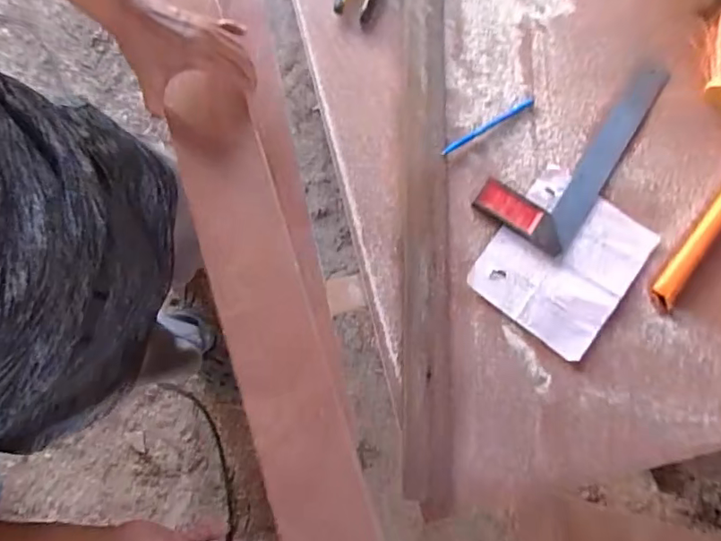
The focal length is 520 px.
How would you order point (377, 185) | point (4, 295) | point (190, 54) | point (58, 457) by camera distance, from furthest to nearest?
point (58, 457), point (377, 185), point (190, 54), point (4, 295)

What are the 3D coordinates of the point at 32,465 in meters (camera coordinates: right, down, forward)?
(-0.841, 0.498, 1.302)

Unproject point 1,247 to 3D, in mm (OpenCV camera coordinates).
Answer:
(-213, -14, 295)

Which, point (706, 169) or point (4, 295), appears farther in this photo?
point (706, 169)

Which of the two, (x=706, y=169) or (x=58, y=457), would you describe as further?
(x=58, y=457)

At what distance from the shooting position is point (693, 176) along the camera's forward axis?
675 mm

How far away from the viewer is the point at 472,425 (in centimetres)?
60.9

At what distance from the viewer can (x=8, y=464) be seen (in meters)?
1.29

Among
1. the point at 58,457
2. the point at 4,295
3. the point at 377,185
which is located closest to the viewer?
the point at 4,295

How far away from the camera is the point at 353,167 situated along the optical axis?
65.4cm

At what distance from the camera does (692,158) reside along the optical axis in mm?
677

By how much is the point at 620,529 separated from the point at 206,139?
1279 millimetres

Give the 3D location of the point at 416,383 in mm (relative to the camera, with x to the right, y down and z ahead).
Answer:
(62, 129, 606)

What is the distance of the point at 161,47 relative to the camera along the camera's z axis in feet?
1.71

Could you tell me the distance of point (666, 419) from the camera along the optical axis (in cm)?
63.1

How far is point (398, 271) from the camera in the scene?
625mm

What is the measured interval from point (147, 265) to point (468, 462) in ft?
1.37

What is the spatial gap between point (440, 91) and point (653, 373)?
0.42 metres

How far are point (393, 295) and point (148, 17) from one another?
15.73 inches

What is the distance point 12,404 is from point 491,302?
0.49 meters

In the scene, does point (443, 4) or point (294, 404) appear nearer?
point (294, 404)

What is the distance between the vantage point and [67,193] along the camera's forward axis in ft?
1.17

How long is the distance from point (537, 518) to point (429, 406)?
3.053 feet
